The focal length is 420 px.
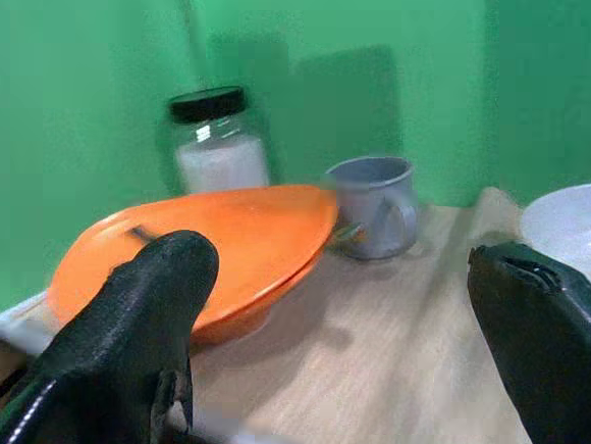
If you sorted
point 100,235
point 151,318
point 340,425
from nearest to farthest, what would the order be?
point 151,318
point 340,425
point 100,235

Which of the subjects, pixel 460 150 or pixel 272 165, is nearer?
pixel 460 150

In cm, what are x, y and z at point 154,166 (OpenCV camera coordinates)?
(-17.7, -6.9, 52.5)

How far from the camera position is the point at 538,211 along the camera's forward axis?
0.994 ft

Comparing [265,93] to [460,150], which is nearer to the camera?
[460,150]

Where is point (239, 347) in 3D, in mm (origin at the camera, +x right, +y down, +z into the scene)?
(-41, 94, 312)

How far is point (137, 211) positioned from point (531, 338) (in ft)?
1.274

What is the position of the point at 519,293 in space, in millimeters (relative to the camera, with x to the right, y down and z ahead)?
(43, 14, 78)

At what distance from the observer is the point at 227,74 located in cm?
53.2

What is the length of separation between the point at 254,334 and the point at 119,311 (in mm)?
267

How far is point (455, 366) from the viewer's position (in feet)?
0.845

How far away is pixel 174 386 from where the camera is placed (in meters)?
0.078

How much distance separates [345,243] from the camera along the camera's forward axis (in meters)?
0.391

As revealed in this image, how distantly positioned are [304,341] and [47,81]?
366mm

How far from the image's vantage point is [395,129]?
1.466 ft

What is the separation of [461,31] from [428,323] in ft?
0.880

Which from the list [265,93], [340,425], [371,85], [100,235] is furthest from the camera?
[265,93]

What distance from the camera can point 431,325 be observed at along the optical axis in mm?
295

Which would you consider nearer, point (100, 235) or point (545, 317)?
point (545, 317)

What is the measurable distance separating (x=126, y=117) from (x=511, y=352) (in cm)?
49.8

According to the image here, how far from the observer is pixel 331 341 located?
29.9 centimetres

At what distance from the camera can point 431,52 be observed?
1.306 feet
